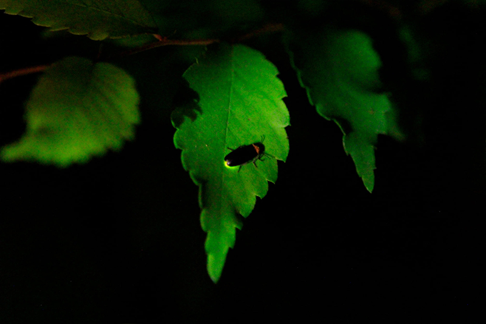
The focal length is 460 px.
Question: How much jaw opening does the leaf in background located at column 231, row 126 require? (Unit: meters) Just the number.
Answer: 0.027

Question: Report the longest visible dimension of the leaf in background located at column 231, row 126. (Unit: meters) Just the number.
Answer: 0.056

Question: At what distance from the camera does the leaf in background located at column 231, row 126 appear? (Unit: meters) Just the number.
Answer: 0.109

